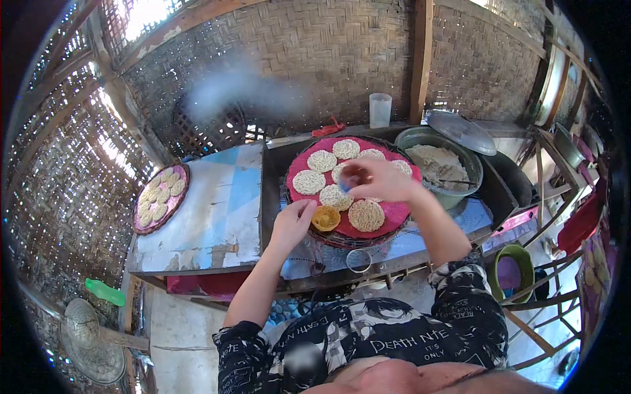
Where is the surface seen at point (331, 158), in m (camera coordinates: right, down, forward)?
(0.044, -0.112, 0.566)

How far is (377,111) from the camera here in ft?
2.883

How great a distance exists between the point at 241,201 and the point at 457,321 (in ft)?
2.026

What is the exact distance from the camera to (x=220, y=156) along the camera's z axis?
2.502 feet

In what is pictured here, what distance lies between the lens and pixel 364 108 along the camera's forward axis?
37.11 inches

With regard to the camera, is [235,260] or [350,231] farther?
[235,260]

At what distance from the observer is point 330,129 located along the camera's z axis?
37.98 inches

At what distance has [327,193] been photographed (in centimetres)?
48.7

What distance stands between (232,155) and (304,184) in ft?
1.328

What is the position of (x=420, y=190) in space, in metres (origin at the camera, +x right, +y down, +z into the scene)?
(0.167, -0.012, 0.292)

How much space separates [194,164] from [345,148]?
2.100ft

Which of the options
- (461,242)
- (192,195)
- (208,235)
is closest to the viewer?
(461,242)

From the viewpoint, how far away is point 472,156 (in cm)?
68.3

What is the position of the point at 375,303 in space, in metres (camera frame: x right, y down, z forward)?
(0.112, 0.199, 0.330)

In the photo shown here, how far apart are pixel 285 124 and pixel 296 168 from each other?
50.0cm

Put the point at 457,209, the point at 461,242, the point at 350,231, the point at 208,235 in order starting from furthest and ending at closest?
1. the point at 457,209
2. the point at 208,235
3. the point at 350,231
4. the point at 461,242

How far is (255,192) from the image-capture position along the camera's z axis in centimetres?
61.5

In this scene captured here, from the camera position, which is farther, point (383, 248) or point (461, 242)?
point (383, 248)

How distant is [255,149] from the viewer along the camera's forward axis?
0.747m

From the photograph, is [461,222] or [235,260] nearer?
[235,260]

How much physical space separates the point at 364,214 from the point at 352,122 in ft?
2.312

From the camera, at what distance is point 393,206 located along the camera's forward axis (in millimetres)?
451

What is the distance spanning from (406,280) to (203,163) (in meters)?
1.400
